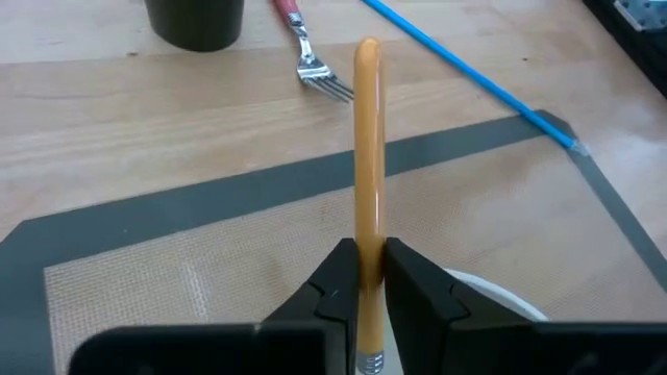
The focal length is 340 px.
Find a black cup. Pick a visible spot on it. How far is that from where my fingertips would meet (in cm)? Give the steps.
Where the fingertips would meet: pixel (367, 250), depth: about 11.0 cm
Black cup: pixel (198, 24), depth: about 20.9 cm
Forward = object depth - fingertip depth = 20.9 - 11.0 = 9.9 cm
Right of the fingertips: about -9.6 cm
Down from the fingertips: about -12.3 cm
Straight-line distance = sqrt(forward^2 + right^2 + down^2) = sqrt(9.9^2 + (-9.6)^2 + (-12.3)^2) = 18.5 cm
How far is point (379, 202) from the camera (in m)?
0.099
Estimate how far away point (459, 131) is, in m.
0.267
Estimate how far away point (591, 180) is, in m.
0.286
